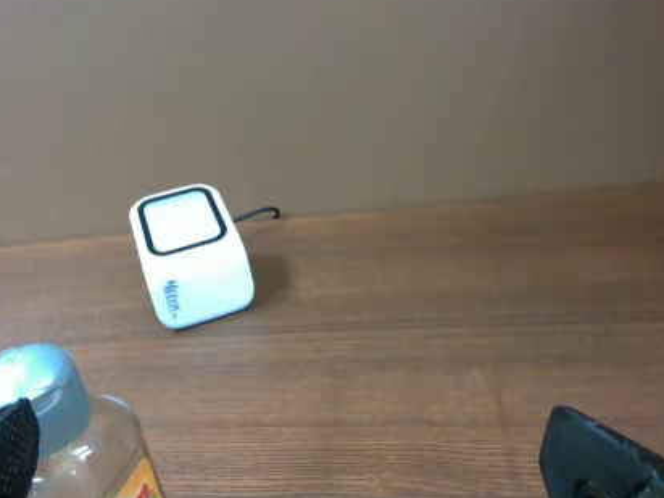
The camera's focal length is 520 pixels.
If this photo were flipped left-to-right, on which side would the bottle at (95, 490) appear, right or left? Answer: right
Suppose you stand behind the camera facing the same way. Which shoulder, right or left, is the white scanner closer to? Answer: left
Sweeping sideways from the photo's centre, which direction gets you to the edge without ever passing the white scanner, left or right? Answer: right
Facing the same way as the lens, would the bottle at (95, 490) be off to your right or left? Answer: left
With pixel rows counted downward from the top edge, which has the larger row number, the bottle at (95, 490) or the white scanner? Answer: the bottle
